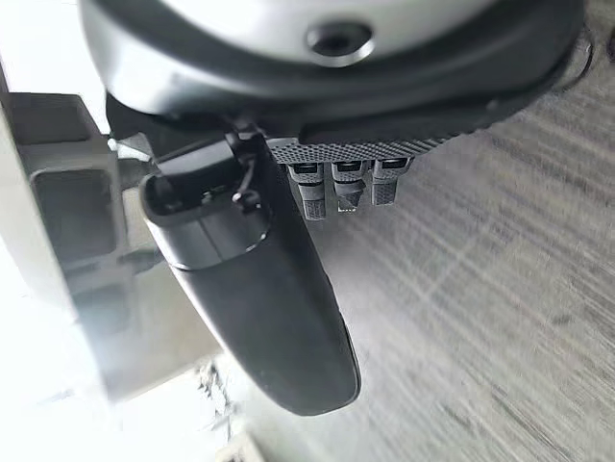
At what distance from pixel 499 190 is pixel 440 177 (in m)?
0.12

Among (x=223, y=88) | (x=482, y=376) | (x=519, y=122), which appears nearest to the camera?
(x=223, y=88)

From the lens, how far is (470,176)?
0.62m

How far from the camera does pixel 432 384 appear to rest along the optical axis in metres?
0.85

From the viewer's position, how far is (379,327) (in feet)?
3.14

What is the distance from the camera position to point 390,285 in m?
0.87

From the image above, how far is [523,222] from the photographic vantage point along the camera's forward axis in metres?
0.57

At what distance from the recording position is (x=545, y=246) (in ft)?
1.82

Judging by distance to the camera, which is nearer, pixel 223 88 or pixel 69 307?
pixel 223 88

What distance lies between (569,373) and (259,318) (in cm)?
77.5

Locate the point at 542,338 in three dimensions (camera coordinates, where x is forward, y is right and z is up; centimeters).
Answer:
(59.9, 49.1, -20.1)

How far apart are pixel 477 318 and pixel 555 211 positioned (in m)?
0.29

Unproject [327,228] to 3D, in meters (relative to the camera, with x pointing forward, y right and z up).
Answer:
(1.020, 0.075, 0.045)

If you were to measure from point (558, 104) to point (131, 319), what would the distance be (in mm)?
1059

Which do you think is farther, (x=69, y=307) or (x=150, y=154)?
(x=69, y=307)

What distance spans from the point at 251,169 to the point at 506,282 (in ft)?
2.37

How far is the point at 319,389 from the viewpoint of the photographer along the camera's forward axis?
0.09 metres

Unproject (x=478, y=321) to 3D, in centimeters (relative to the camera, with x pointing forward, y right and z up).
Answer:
(69.5, 41.4, -19.3)

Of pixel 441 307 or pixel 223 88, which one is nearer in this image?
pixel 223 88

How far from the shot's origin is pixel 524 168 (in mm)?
548

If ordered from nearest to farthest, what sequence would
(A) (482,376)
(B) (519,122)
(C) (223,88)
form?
1. (C) (223,88)
2. (B) (519,122)
3. (A) (482,376)

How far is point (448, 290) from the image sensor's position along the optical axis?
0.73 meters

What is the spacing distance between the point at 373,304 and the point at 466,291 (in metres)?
0.31
